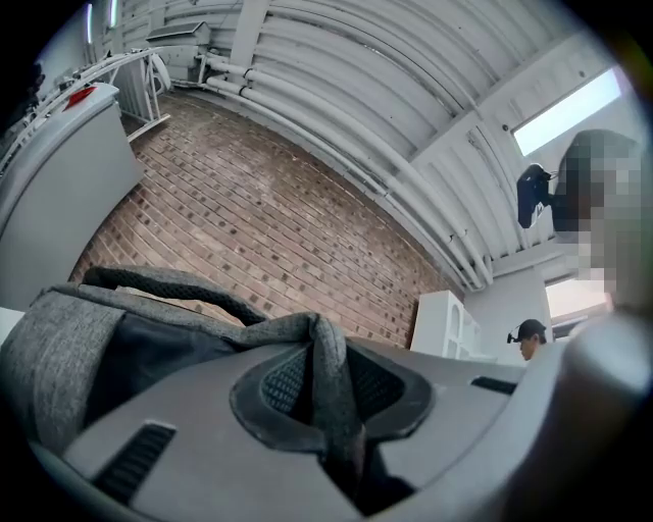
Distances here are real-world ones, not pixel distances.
Going straight from the spot at pixel x=262, y=205 to the spot at pixel x=450, y=305 covers 56.8 inches.
As far as I can tell, the spot at pixel x=233, y=177 is 32.6 inches from the camera.
Seen from the camera, the spot at pixel x=259, y=135 lies at a depth of 40.4 inches.
From the viewpoint of this photo, the spot at pixel x=262, y=205 is 34.1 inches away.
The range from the camera to the spot at pixel x=407, y=173 is 39.2 inches.
